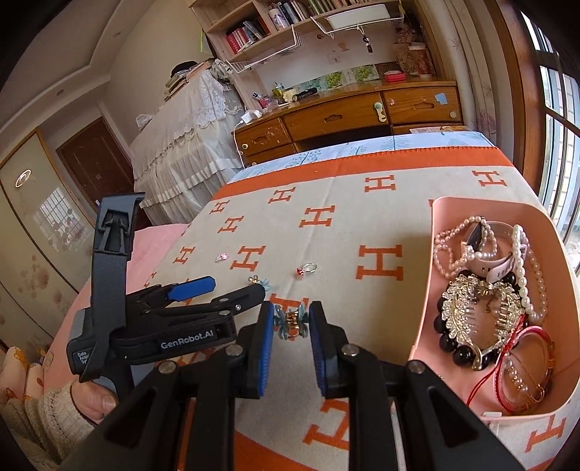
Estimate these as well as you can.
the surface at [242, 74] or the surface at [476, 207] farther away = The surface at [242, 74]
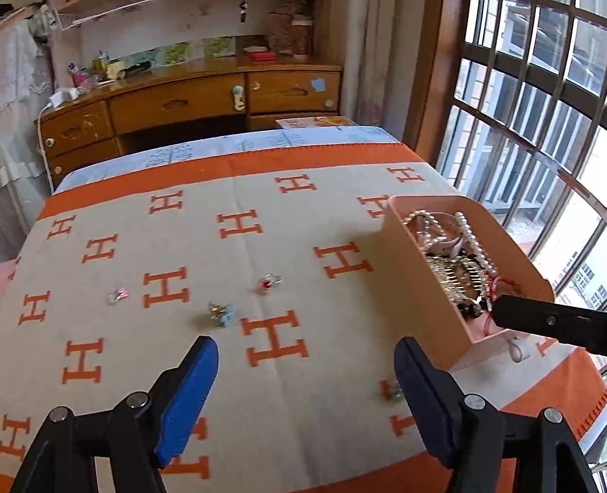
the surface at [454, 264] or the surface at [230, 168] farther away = The surface at [230, 168]
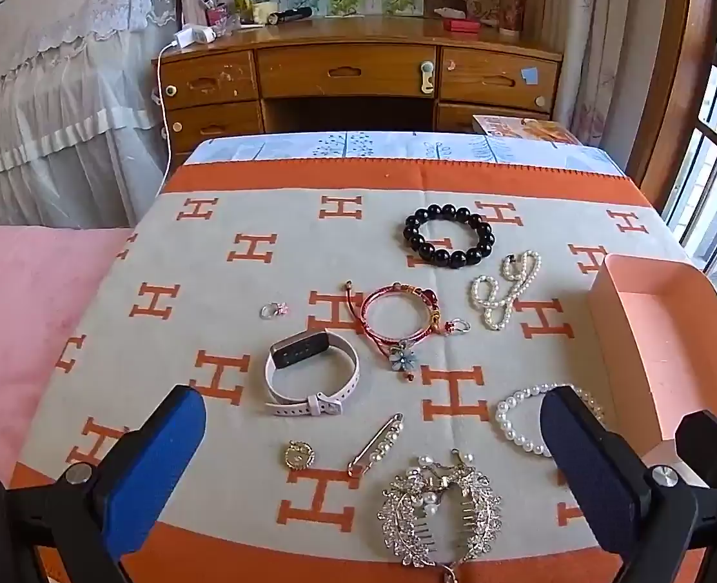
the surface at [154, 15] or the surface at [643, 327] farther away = The surface at [154, 15]
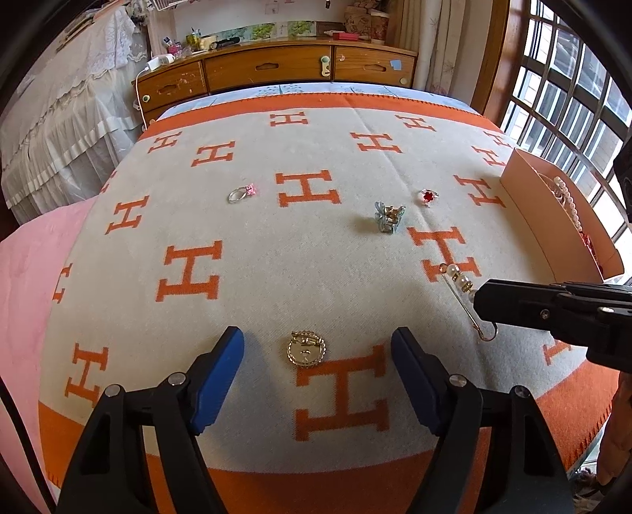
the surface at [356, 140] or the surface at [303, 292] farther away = The surface at [356, 140]
